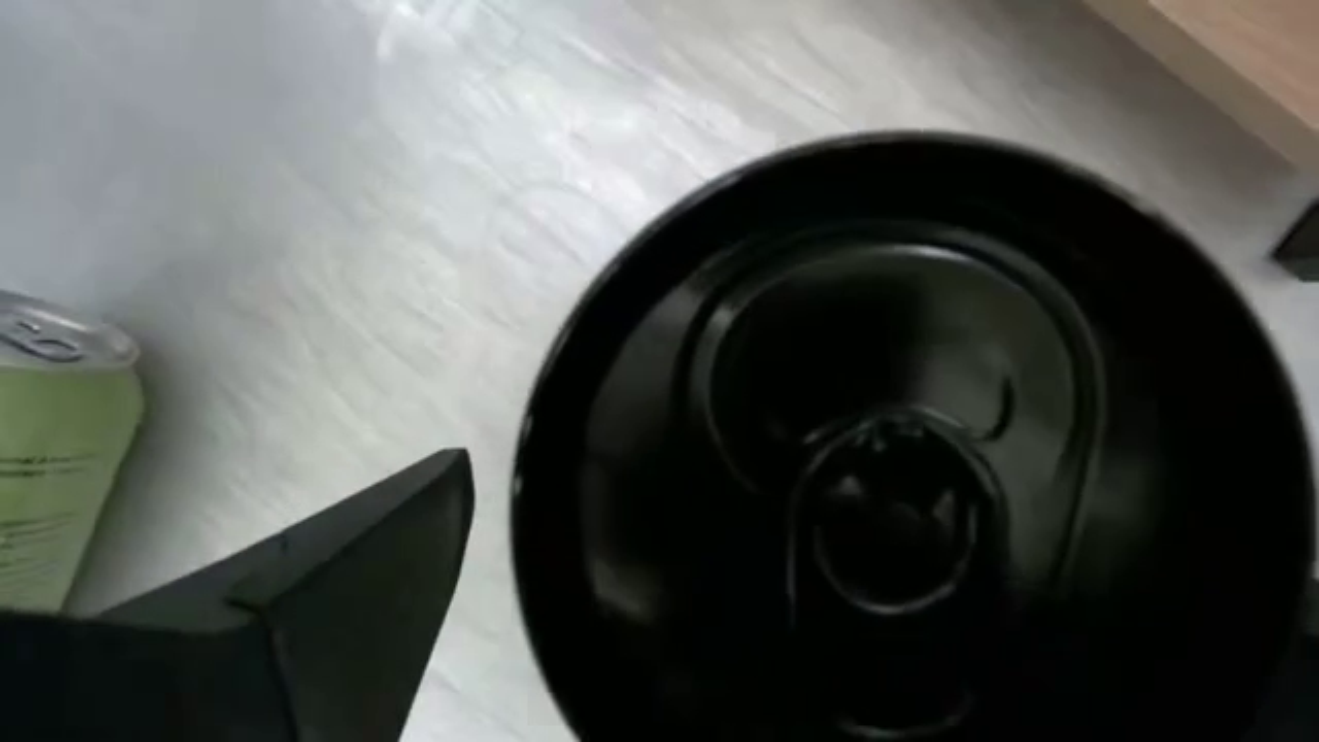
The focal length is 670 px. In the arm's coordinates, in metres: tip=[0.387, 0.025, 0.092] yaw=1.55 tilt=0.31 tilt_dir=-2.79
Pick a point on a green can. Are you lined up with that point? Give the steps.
Green can: pixel (71, 388)
Going straight down, the gripper lands at: (724, 422)
Error right in the image: about -0.165 m
Error up in the image: about 0.009 m
Image right, in the arm's axes = (cos(yaw), sin(yaw)) = (cos(1.55), sin(1.55)) = (0.021, 1.000)
Image up, in the arm's axes = (-sin(yaw), cos(yaw)) = (-1.000, 0.021)
Move = error right * image right + error up * image up = -0.165 * (0.021, 1.000) + 0.009 * (-1.000, 0.021) = (-0.012, -0.165) m
New position = tip + move = (0.387, 0.025) + (-0.012, -0.165) = (0.375, -0.140) m
Distance to move = sqrt((-0.012)^2 + (-0.165)^2) = 0.165 m
Lined up (within 0.02 m)? 0.165 >= 0.02, so no
